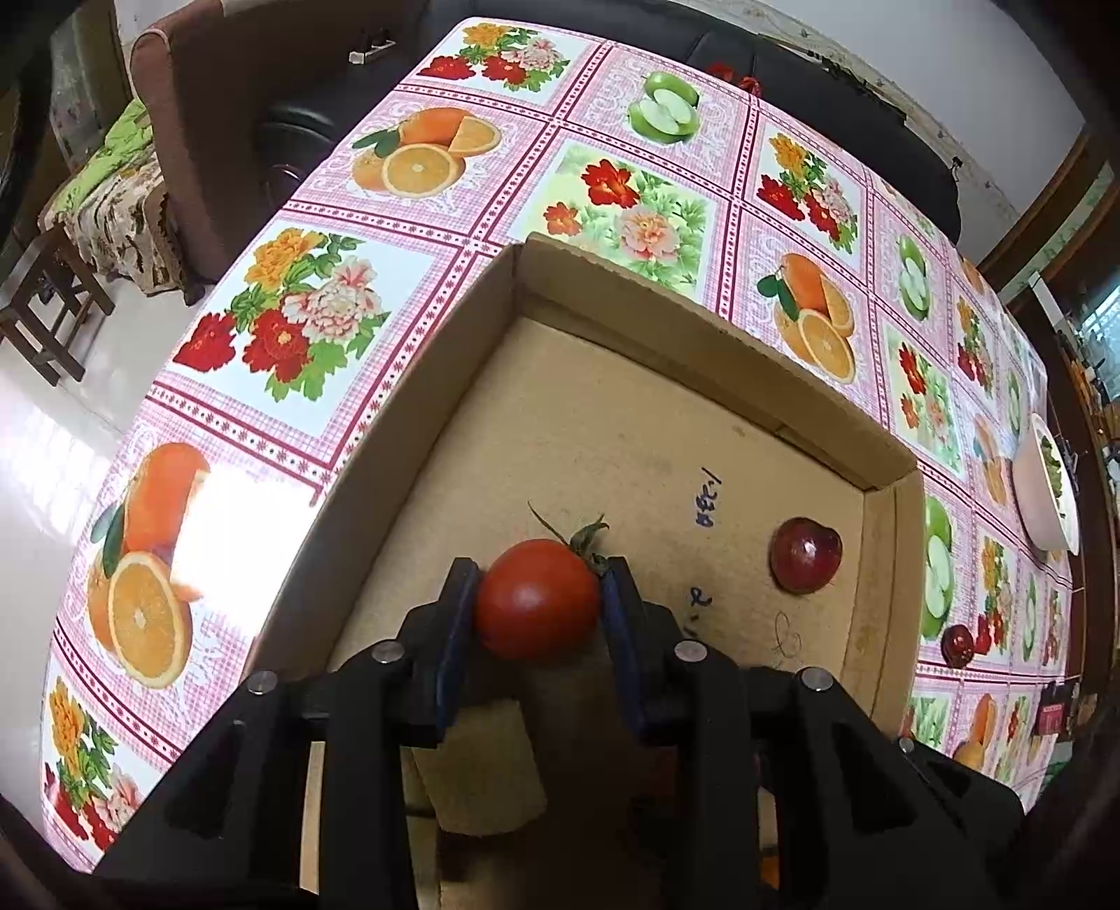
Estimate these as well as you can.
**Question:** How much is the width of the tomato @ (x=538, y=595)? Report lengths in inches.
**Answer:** ~1.2in

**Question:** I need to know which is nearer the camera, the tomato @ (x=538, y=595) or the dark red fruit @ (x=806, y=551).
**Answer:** The tomato

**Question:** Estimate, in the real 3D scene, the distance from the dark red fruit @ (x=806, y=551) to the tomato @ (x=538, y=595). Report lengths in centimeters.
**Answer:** ~10.0cm

